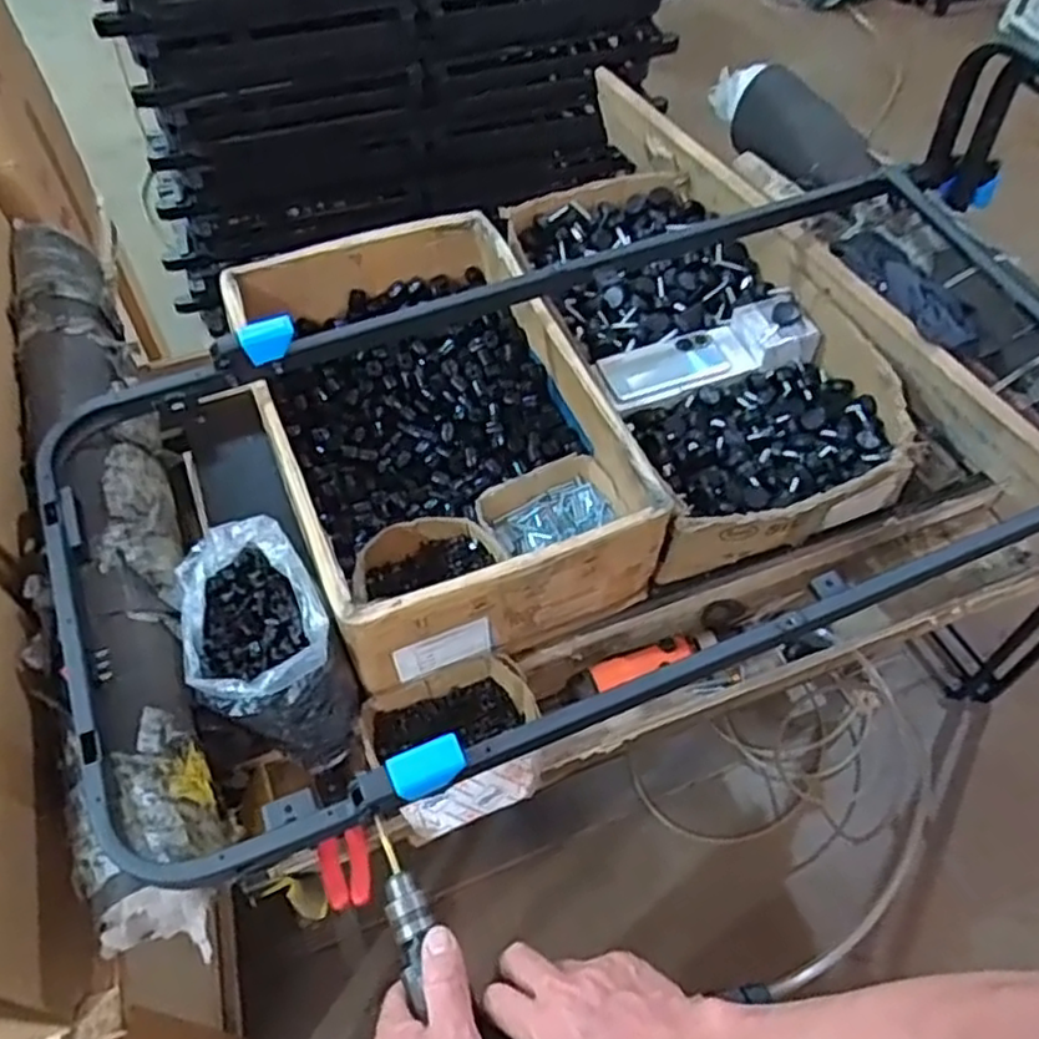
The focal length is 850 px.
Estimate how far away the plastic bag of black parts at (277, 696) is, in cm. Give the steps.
Edges: (213, 527), (315, 776)
Actual size ~ 26.7 cm
Size in the image = sqrt((315 - 213)**2 + (776 - 527)**2) = 269 px
Depth = focal length * actual size / size in the image = 850 * 26.7 / 269 = 84.4 cm
